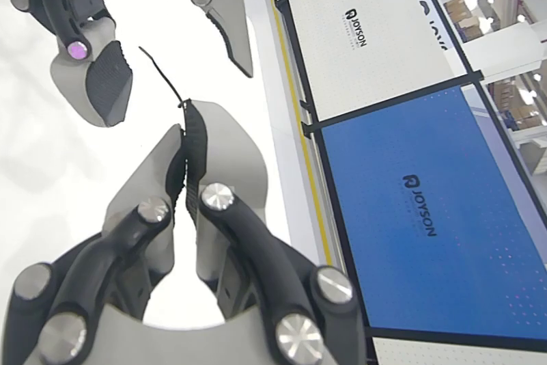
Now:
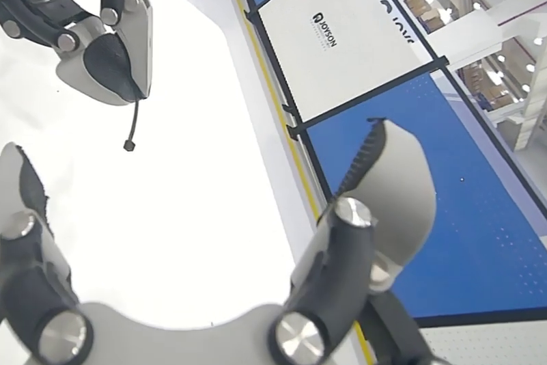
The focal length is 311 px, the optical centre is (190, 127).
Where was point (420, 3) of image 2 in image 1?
[460, 8]
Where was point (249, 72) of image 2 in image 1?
[271, 62]
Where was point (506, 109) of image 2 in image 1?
[532, 131]
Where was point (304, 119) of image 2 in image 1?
[320, 118]
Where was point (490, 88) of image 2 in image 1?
[520, 107]
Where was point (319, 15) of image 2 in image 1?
[352, 11]
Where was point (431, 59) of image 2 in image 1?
[464, 71]
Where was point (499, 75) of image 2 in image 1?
[532, 94]
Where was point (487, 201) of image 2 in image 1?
[499, 224]
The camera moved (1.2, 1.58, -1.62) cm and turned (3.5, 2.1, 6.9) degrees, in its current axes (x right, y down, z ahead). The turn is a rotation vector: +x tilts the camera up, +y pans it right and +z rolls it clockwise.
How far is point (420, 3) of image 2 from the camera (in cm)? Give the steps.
Same point in image 1: (460, 8)
Lens distortion: small
Without the rotation = (460, 8) rotated by (-3.5, -2.1, -6.9) degrees = (421, 3)
Shift in x = 421 - 420 = 1 px, too small to triangulate
Depth ≈ 457.3 cm
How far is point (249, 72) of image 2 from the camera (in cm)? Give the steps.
Same point in image 1: (271, 62)
Lens distortion: small
Without the rotation = (271, 62) rotated by (-3.5, -2.1, -6.9) degrees = (251, 74)
Shift in x = 251 - 249 = 2 px, too small to triangulate
Depth ≈ 244.5 cm
